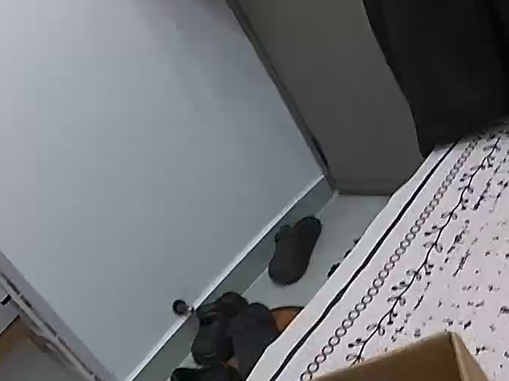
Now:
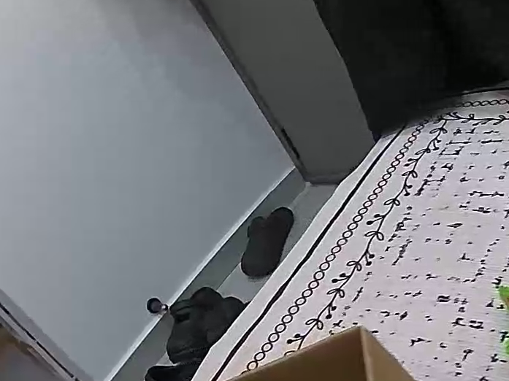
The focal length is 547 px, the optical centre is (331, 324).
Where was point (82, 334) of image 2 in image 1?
[107, 332]
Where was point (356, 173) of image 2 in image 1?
[409, 185]
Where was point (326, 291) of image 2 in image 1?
[385, 298]
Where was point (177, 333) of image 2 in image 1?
[203, 335]
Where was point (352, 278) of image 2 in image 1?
[412, 287]
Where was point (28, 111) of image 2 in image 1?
[64, 105]
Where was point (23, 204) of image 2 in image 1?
[55, 198]
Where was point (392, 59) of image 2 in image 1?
[450, 76]
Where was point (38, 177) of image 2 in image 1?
[71, 172]
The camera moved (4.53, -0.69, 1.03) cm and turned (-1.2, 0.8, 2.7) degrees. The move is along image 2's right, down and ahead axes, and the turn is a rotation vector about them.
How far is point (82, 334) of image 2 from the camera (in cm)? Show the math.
Same point in image 1: (107, 332)
Lens distortion: too large to triangulate
Depth by eye ≈ 125.9 cm
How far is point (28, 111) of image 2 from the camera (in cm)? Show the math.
Same point in image 1: (64, 105)
Lens distortion: too large to triangulate
Depth by eye ≈ 106.2 cm
